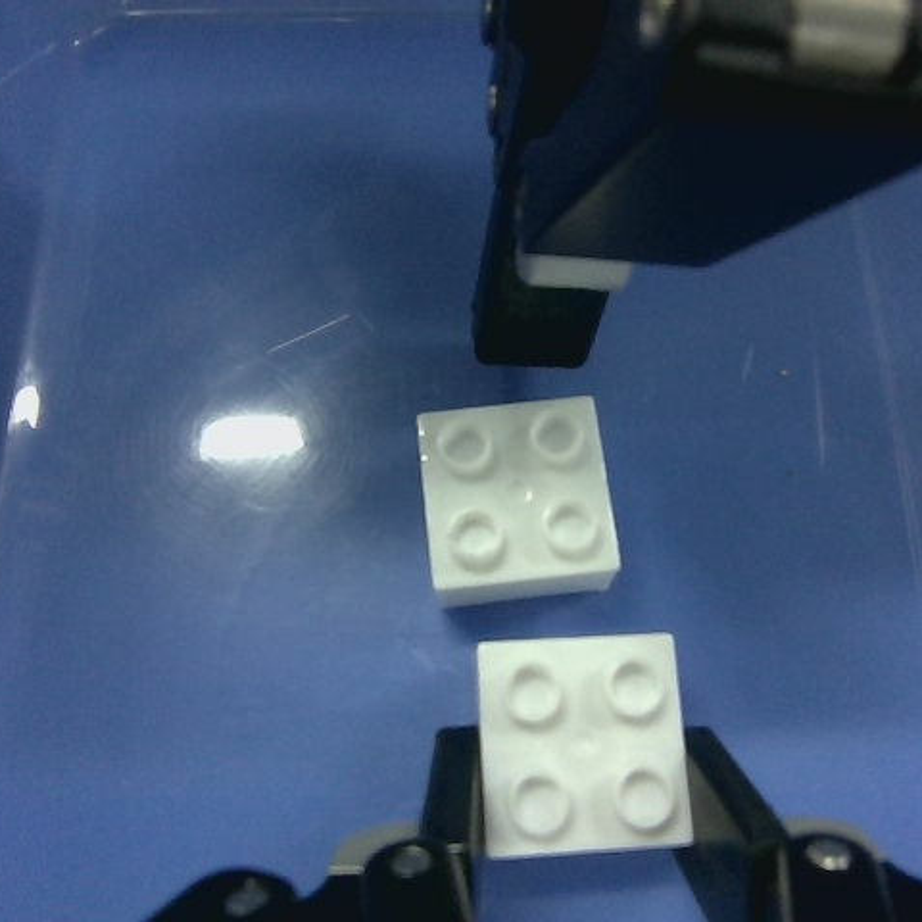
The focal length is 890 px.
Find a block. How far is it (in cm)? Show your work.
Location: (579, 711)
Edge pixels: (576, 638), (590, 849)
Apparent size = sqrt((590 - 576)**2 + (849 - 638)**2) = 211 px
True size ~ 3.0 cm
Depth = focal length * true size / apparent size = 890 * 3.0 / 211 = 12.7 cm
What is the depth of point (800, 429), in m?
0.179
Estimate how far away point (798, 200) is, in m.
0.082
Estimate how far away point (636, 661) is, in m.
0.138
